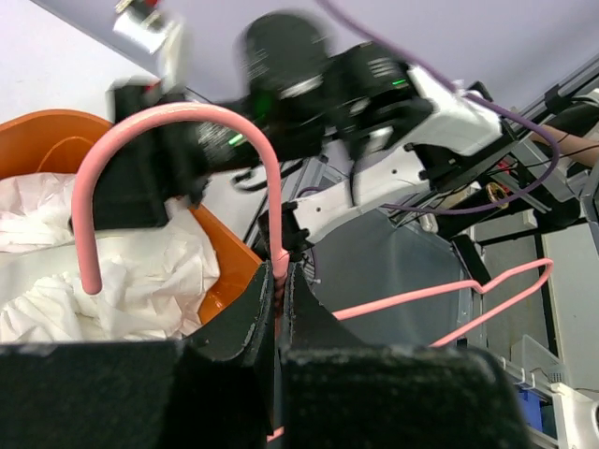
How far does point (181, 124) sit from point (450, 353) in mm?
271

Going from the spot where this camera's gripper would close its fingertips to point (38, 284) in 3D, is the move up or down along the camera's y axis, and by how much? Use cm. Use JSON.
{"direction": "down", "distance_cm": 3.9}

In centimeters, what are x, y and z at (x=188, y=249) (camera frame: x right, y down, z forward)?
(-13.4, 2.5, 45.2)

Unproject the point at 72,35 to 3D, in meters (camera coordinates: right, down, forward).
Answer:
(-0.442, -0.380, 0.715)

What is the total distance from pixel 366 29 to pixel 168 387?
2.284 ft

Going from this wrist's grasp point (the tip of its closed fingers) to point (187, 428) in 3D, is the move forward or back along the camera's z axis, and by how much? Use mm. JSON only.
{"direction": "back", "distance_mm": 114}

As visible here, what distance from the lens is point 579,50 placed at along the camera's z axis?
0.55m

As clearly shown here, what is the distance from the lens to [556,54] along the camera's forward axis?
0.56 metres

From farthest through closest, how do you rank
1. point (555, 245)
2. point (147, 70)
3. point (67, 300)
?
point (555, 245), point (147, 70), point (67, 300)

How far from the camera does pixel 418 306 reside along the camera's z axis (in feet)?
2.64

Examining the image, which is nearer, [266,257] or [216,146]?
[216,146]

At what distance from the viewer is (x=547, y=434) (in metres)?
0.79

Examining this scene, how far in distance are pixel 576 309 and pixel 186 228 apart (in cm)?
265.0

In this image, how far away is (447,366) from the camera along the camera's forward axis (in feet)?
0.11

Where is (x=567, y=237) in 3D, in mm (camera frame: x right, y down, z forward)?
(1867, 59, 2515)

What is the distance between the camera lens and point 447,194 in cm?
81.7

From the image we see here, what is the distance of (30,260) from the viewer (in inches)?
14.40

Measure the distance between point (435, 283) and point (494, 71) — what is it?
1.527 feet

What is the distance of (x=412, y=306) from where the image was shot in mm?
796

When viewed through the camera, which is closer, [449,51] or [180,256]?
[180,256]

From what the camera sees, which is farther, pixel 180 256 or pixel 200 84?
pixel 200 84

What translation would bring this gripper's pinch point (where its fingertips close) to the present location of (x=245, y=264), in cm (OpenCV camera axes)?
(-6.4, 3.0, 34.0)

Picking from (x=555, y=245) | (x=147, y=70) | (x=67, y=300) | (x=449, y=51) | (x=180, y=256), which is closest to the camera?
(x=67, y=300)

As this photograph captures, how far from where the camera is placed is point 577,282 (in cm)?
234.5

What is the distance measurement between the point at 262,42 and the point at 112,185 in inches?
5.91

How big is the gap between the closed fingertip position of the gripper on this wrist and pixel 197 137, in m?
0.17

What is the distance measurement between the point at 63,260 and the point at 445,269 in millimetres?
794
